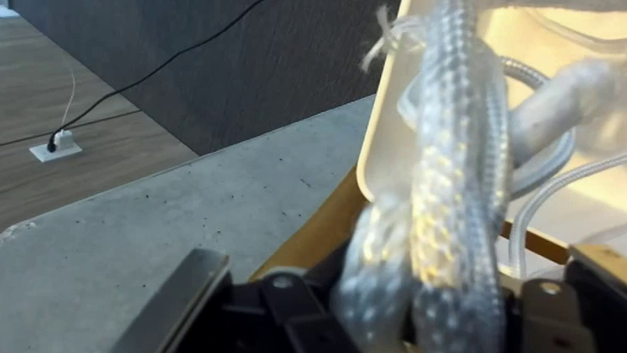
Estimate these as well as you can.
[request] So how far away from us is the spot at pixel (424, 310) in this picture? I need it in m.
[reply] 0.131 metres.
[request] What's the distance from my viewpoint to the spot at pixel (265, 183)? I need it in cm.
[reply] 76.9 centimetres.
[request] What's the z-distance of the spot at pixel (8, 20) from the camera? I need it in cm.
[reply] 227.7 centimetres.
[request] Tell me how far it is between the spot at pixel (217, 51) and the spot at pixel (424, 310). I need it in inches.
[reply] 65.0 inches.
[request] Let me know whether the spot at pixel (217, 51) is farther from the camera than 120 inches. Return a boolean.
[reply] False
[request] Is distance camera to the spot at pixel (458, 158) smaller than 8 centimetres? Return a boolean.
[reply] False
